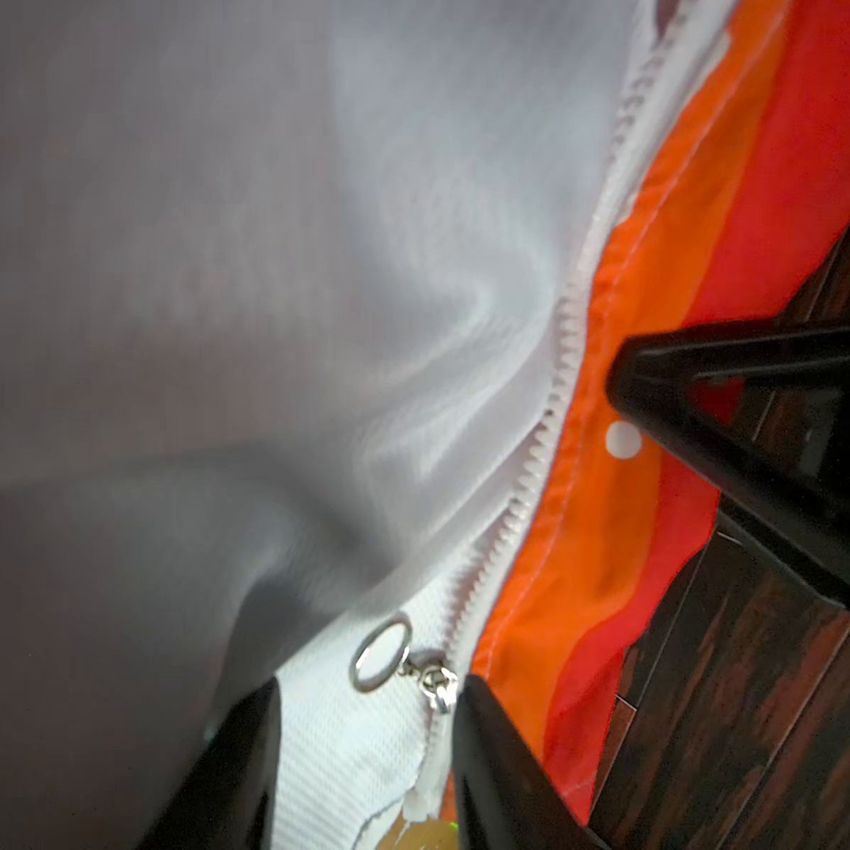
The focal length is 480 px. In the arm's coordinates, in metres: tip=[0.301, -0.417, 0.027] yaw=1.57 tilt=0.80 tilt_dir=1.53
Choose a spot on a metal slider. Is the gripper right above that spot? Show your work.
Metal slider: pixel (437, 681)
Spot straight below the gripper: (358, 710)
Offset right in the image ≈ 0.039 m
Offset up in the image ≈ -0.036 m, ignoring height (the point only appears above the landing spot because of the viewpoint)
Image right, in the arm's axes = (cos(yaw), sin(yaw)) = (cos(1.57), sin(1.57)) = (0.001, 1.000)
Image up, in the arm's axes = (-sin(yaw), cos(yaw)) = (-1.000, 0.001)
Move = offset right · image right + offset up · image up = 0.039 · (0.001, 1.000) + (-0.036) · (-1.000, 0.001) = (0.036, 0.039) m
Goal = tip + move = (0.301, -0.417) + (0.036, 0.039) = (0.337, -0.378) m
Distance to move = √(0.036² + 0.039²) = 0.053 m
Lined up (within 0.02 m)? 0.053 ≥ 0.02, so no
